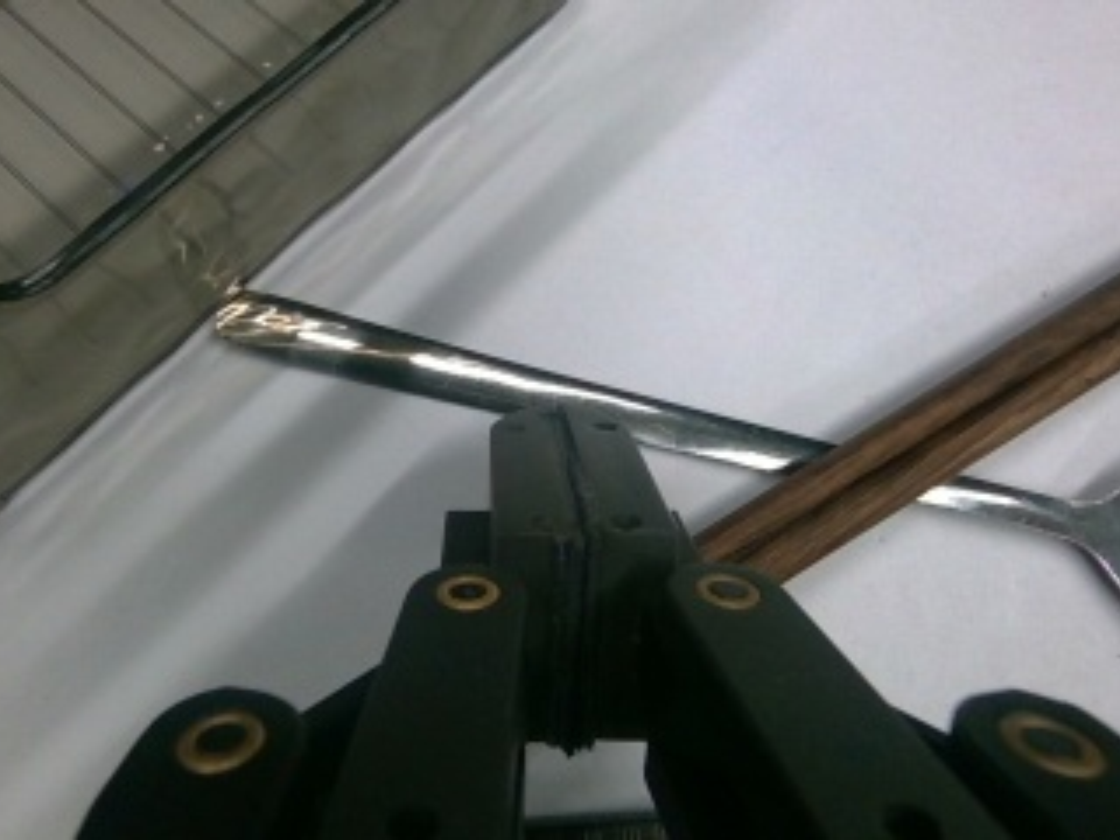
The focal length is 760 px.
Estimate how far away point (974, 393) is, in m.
0.117
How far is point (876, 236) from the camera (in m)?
0.127
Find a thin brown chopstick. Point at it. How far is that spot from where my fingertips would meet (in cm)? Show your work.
Where the fingertips would meet: at (547, 470), depth ~ 11.4 cm
Thin brown chopstick: at (964, 418), depth ~ 11.6 cm
Forward = object depth - fingertip depth = 11.6 - 11.4 = 0.2 cm
Right of the fingertips ~ 6.4 cm
Down from the fingertips ~ -0.8 cm
Straight-line distance = sqrt(forward**2 + right**2 + down**2) = sqrt(0.2**2 + 6.4**2 + (-0.8)**2) = 6.5 cm
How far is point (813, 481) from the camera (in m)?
0.113
